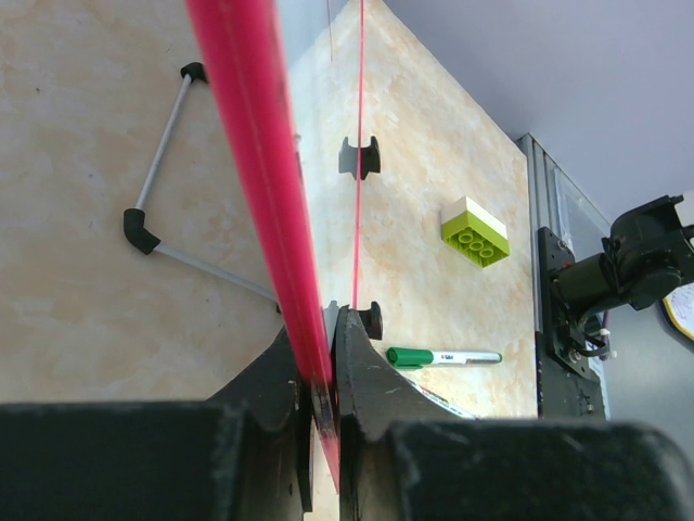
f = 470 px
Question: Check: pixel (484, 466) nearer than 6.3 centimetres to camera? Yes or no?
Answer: Yes.

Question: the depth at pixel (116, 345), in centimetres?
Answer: 21.6 centimetres.

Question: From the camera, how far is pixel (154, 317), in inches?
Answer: 9.2 inches.

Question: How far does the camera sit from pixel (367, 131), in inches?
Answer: 17.7 inches.

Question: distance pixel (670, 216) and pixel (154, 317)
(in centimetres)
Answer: 48.5 centimetres.

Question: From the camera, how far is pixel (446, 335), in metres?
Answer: 0.398 metres.

